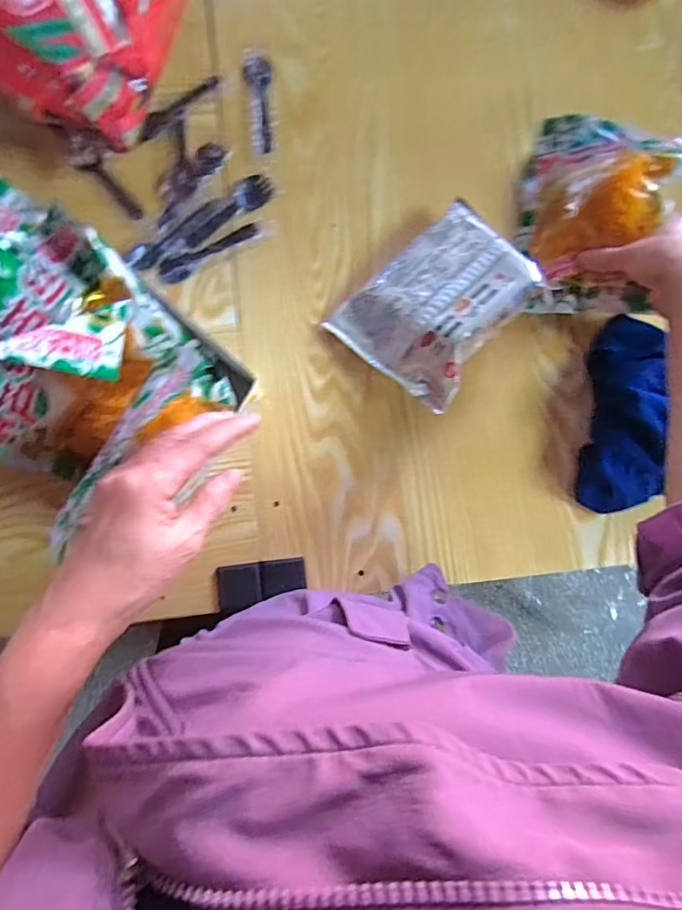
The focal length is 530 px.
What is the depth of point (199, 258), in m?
0.543
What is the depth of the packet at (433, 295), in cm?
50.8
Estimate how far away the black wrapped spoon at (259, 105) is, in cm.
57.0
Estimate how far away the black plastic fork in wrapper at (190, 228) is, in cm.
54.5
